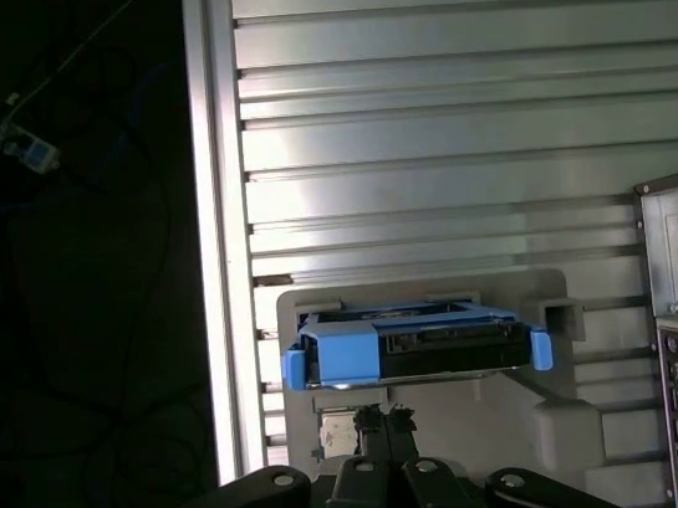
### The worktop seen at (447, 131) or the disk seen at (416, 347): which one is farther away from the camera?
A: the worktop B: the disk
A

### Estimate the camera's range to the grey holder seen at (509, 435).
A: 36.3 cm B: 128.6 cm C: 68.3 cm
A

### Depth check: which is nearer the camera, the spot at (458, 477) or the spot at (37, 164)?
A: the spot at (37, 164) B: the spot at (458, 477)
B

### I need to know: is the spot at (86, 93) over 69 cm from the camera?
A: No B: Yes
B

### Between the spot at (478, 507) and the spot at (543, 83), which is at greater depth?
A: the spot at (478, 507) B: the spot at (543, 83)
B

